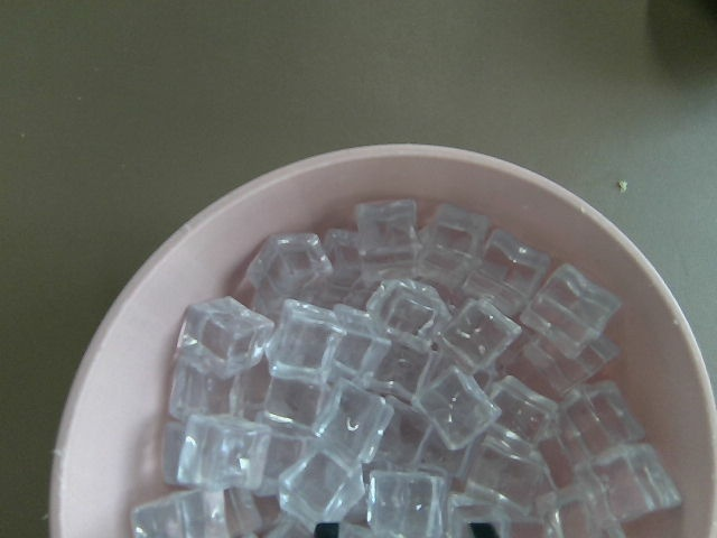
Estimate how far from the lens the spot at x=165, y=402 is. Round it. approx. 7 in
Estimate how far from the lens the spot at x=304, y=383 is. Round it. approx. 7 in
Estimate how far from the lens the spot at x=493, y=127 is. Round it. approx. 10 in
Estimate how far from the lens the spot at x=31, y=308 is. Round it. approx. 9 in
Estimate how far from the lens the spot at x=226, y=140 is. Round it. approx. 10 in
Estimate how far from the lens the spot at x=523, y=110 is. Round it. approx. 11 in
